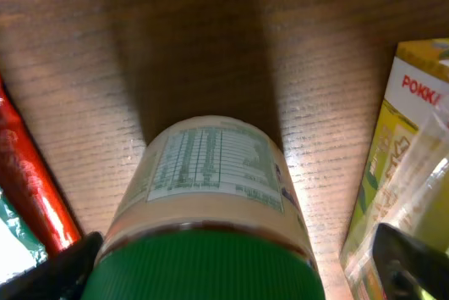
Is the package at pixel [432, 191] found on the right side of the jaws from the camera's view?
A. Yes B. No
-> A
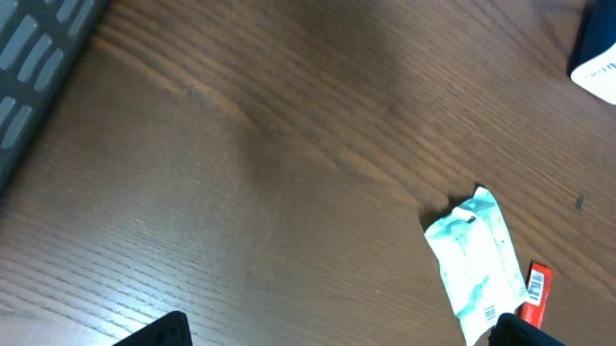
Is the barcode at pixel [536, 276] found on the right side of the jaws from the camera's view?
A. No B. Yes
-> B
